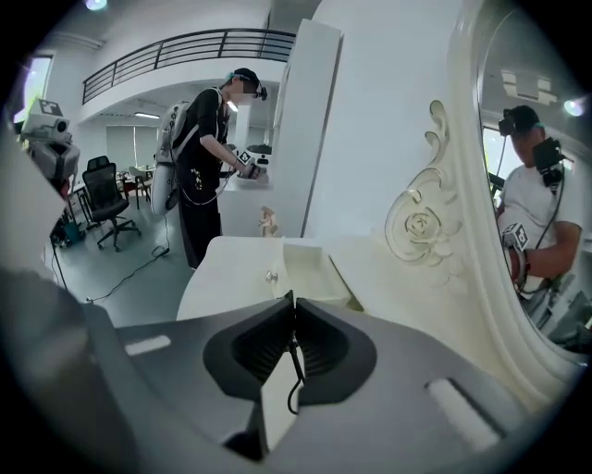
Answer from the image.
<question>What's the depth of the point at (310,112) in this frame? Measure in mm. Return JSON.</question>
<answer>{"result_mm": 675}</answer>
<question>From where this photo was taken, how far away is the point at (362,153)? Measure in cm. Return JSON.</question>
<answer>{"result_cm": 46.1}</answer>
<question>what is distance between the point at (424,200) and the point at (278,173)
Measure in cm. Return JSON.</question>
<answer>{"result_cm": 79.6}</answer>
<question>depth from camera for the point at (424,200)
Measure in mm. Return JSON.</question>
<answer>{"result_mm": 213}</answer>
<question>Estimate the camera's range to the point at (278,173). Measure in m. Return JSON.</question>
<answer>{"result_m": 0.847}</answer>
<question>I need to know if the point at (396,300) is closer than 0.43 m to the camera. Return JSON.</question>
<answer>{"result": true}</answer>
